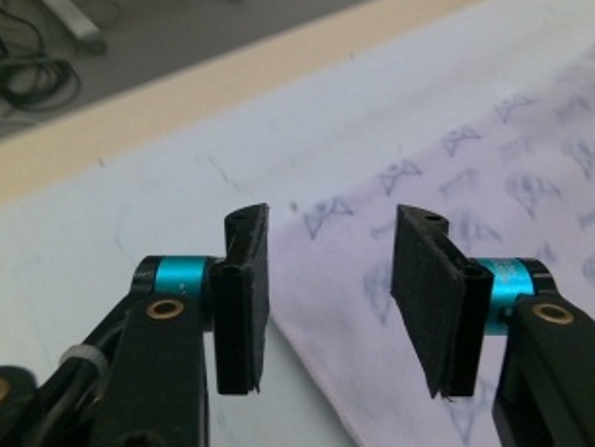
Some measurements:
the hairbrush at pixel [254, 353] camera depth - Not in this picture.
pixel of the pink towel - [560, 211]
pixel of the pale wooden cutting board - No pale wooden cutting board in view.
